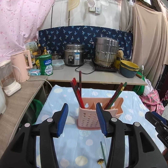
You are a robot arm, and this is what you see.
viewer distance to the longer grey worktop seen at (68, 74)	72.4 cm.
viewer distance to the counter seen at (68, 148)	23.0 cm.
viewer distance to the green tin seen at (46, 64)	61.6 cm.
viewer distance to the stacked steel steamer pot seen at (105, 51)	73.7 cm.
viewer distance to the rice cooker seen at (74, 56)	82.9 cm.
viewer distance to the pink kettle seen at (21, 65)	46.2 cm.
